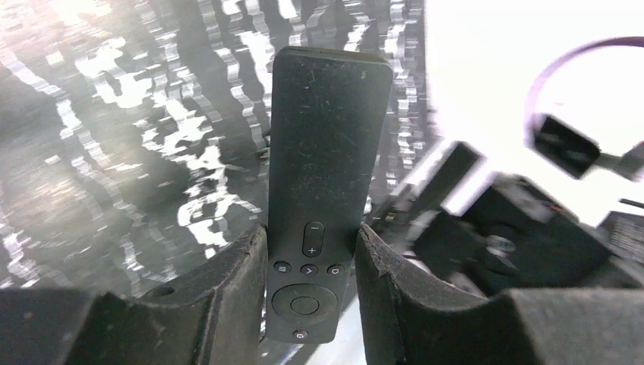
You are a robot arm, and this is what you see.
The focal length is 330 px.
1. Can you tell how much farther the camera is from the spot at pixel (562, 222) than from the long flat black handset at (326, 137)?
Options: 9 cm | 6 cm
9 cm
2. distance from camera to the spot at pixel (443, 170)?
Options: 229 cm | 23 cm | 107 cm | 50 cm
23 cm
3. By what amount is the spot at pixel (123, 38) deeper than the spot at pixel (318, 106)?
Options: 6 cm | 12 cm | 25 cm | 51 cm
12 cm
